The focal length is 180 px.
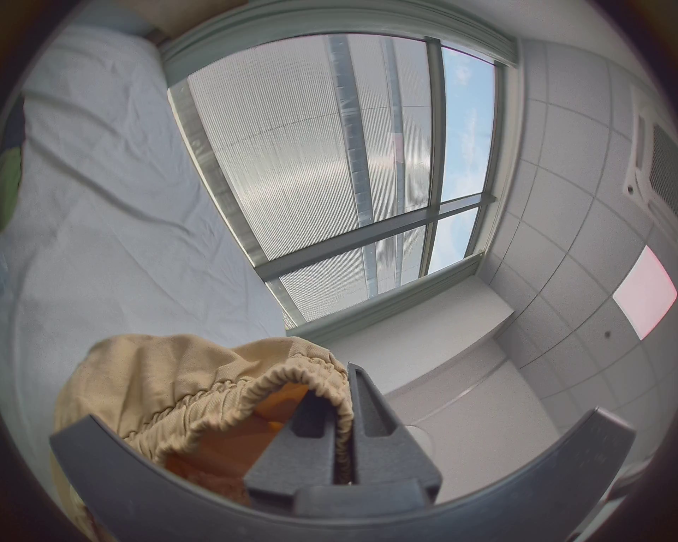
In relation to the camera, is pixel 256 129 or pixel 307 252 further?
pixel 307 252

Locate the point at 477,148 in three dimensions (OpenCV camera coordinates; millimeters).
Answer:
(1362, -1204, 1304)

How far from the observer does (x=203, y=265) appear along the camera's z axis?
0.620 meters

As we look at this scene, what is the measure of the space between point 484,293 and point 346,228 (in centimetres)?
218.3

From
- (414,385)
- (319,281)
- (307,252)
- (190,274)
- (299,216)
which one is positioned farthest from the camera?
(414,385)

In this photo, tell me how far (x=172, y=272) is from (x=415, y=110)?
1.664m

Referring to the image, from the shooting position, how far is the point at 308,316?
1864mm

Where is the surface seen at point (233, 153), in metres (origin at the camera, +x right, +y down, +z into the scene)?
(-0.602, -0.678, 0.851)

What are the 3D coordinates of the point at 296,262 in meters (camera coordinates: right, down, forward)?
(-0.322, -0.071, 1.387)

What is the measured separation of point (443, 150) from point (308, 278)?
1567 millimetres

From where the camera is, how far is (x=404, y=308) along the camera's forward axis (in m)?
2.159

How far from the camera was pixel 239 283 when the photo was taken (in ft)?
2.991

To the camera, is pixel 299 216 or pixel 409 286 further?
pixel 409 286

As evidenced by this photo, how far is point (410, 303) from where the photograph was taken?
6.968ft

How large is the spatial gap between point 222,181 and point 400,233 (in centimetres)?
137.4

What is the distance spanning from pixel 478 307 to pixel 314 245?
7.236 ft

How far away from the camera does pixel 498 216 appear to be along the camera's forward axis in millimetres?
1639

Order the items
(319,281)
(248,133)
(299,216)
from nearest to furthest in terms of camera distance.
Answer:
(248,133) < (299,216) < (319,281)

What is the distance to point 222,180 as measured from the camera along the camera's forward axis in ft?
3.018

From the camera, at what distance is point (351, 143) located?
3.451 feet

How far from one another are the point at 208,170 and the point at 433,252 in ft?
7.294

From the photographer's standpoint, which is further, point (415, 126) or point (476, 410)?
point (476, 410)

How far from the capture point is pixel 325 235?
146.3cm
